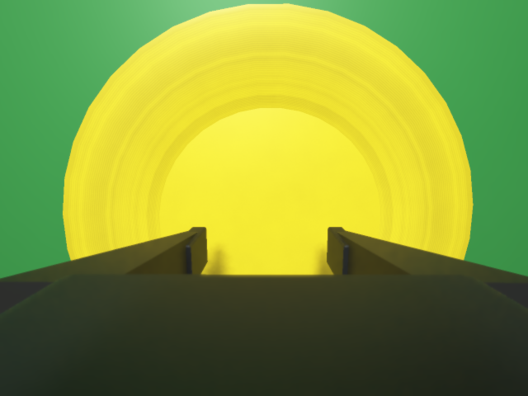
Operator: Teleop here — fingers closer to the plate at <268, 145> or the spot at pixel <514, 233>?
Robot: plate at <268, 145>
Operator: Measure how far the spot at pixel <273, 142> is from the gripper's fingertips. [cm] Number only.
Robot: 7.2
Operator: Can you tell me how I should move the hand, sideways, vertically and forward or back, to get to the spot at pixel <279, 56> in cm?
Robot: 0.7 right, 10.8 up and 3.7 forward
